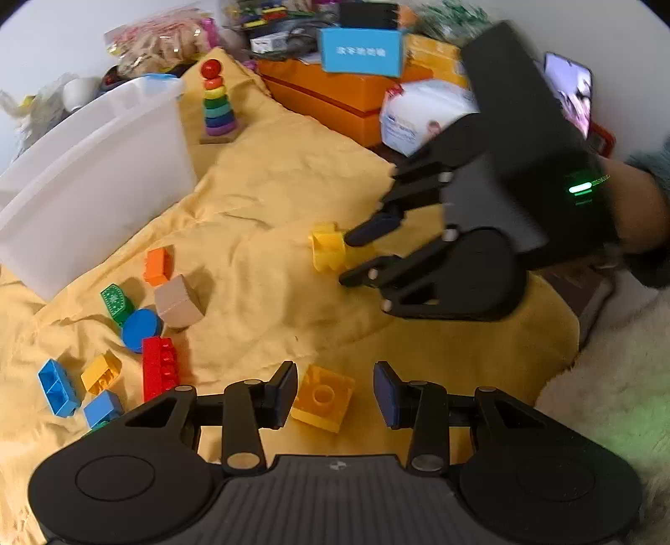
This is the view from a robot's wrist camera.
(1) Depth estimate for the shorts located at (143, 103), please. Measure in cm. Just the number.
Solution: No shorts in view
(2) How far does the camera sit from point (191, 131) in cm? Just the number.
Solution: 40.4
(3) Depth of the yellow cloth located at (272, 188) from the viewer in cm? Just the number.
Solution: 30.3
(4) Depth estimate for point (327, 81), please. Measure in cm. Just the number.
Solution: 33.8
